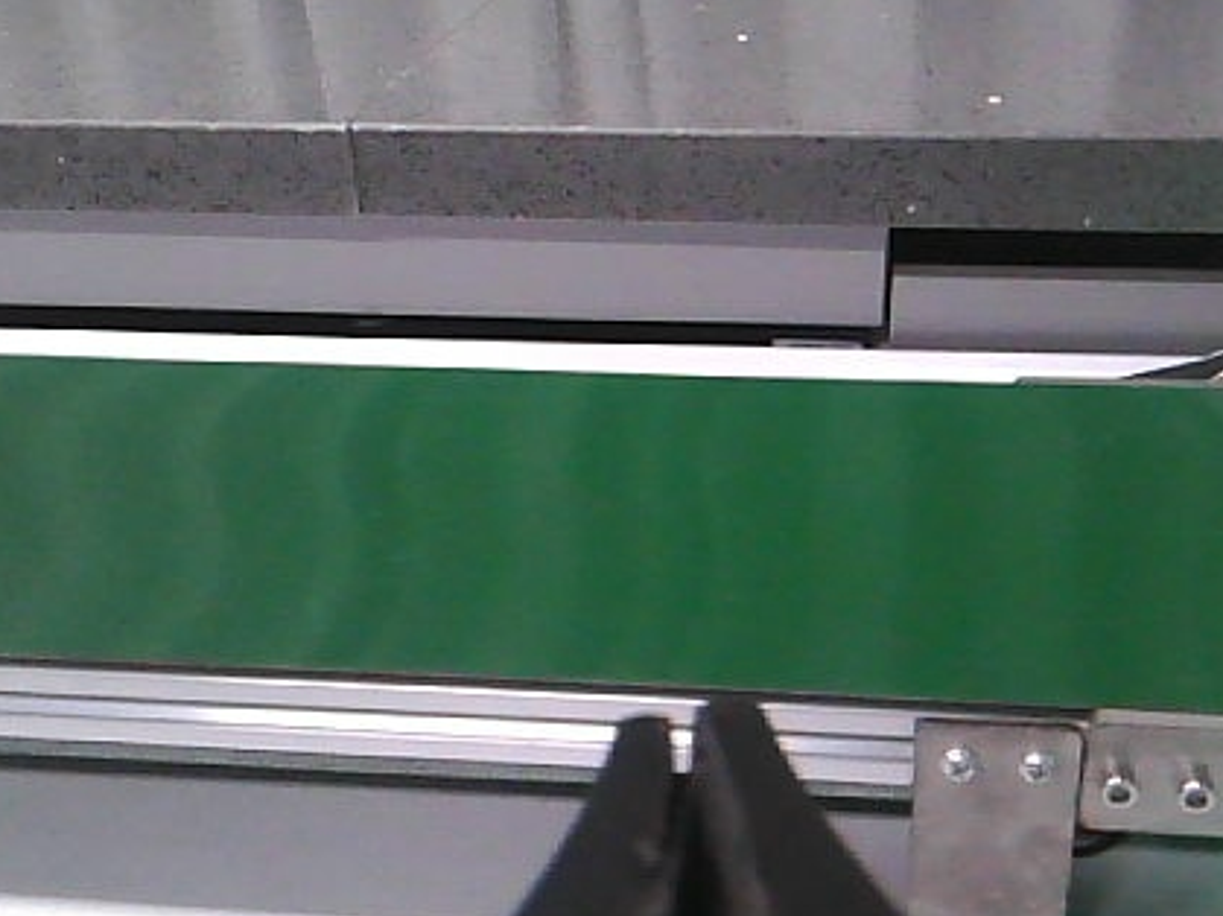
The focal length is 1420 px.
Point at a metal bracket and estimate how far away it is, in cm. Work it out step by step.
Position in the image: (993, 783)
Edges: (910, 843), (1071, 849)
Span in pixels = sqrt((1071 - 910)^2 + (849 - 843)^2) = 161 px
Actual span: about 3.2 cm
Depth = focal length * actual span / span in pixels = 1420 * 3.2 / 161 = 28.2 cm
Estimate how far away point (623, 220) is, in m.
0.578
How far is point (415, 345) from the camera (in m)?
0.619
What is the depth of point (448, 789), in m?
0.367
